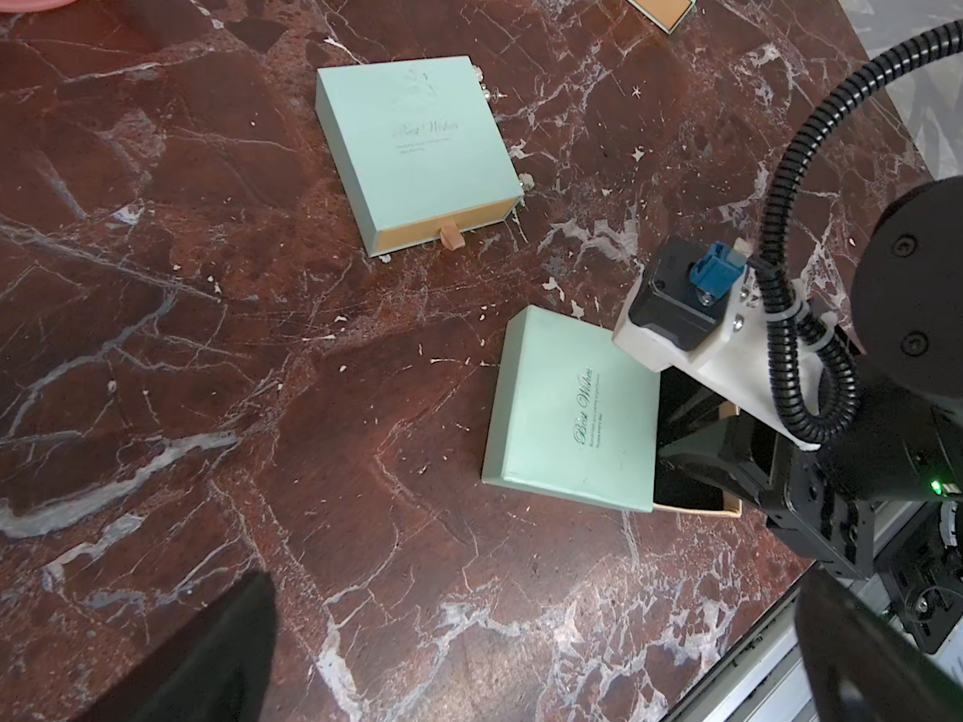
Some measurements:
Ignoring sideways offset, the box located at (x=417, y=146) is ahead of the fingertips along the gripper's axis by 237 mm.
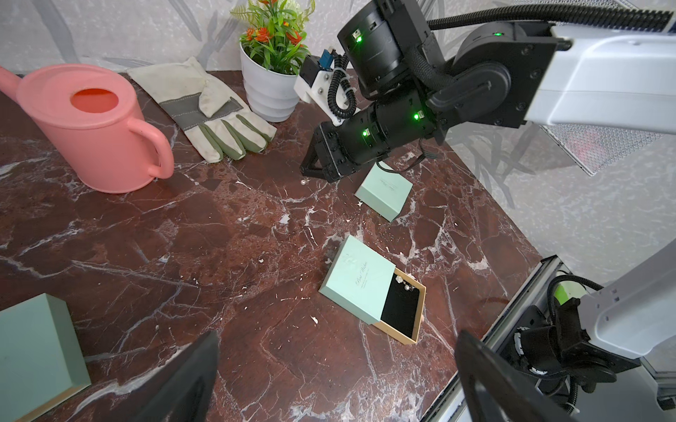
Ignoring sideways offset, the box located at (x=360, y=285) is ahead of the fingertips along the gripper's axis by 207 mm.
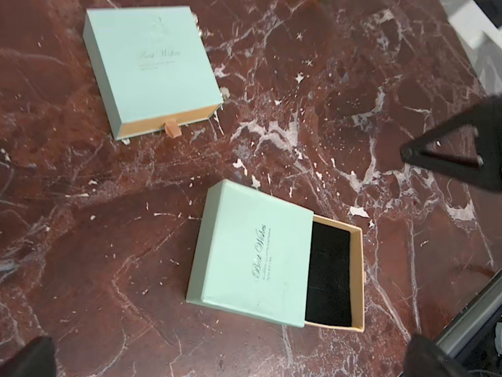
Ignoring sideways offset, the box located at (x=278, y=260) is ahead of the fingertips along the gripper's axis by 159 mm.
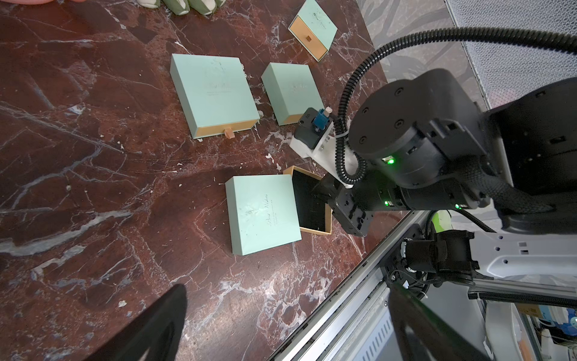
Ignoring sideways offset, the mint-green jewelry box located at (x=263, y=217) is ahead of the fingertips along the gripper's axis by 156 mm.
